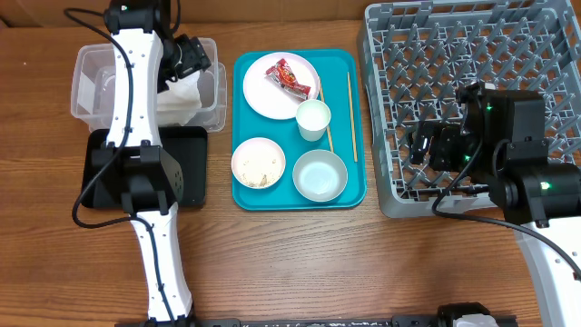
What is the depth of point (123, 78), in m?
0.58
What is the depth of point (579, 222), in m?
0.42
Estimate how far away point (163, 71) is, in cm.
77.1
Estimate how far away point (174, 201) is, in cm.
61.8
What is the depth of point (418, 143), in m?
0.61
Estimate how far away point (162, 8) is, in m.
0.63
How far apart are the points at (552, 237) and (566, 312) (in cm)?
7.2
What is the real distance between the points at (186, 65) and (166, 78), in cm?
4.4
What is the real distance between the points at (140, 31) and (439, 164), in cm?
47.5
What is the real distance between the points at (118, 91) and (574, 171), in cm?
56.9
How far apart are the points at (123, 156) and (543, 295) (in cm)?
54.9
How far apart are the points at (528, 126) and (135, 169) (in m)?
0.52
